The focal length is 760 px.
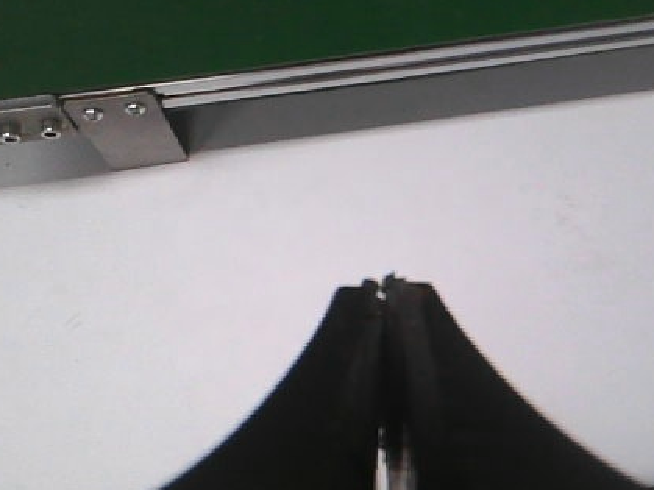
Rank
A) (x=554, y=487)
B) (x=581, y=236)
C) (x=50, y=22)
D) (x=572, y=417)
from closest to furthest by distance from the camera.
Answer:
(x=554, y=487) < (x=50, y=22) < (x=572, y=417) < (x=581, y=236)

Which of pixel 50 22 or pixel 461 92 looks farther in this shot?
pixel 461 92

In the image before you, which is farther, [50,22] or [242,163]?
[242,163]

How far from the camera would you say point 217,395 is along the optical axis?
12.83 inches

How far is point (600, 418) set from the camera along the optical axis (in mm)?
317

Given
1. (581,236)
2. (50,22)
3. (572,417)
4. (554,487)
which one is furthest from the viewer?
(581,236)

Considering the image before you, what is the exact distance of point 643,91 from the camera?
0.357 m

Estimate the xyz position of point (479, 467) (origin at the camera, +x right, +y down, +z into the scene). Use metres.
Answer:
(0.013, 0.019, 0.069)

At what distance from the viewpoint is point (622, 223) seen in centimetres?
34.0

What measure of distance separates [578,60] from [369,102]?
4.17 inches

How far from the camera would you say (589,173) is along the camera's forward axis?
34.7cm

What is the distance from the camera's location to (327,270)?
0.339 meters

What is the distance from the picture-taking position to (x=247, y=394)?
1.068ft

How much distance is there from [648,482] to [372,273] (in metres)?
0.138

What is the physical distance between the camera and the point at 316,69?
11.47 inches

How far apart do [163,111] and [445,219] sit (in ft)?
0.430

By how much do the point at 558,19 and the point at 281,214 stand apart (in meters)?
0.146

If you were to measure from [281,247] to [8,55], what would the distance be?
0.133m

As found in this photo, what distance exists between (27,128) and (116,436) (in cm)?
12.6

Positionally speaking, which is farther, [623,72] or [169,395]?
[623,72]

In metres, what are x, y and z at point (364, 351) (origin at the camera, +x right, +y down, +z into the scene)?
(0.005, 0.014, 0.100)

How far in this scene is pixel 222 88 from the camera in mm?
296

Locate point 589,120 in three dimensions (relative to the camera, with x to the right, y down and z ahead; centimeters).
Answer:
(12.5, -5.9, 35.4)
